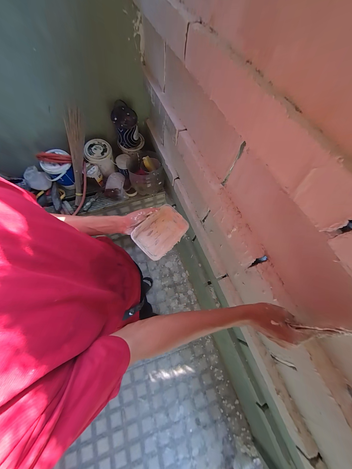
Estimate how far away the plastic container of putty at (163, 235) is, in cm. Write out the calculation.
Edges: (141, 249), (180, 214)
Actual size ≈ 17.0 cm
Size in pixels = √((180 − 141)² + (249 − 214)²) = 52 px
Focal length ≈ 150 px
Depth = focal length × actual size / size in pixels = 150 × 17.0 / 52 = 49.0 cm
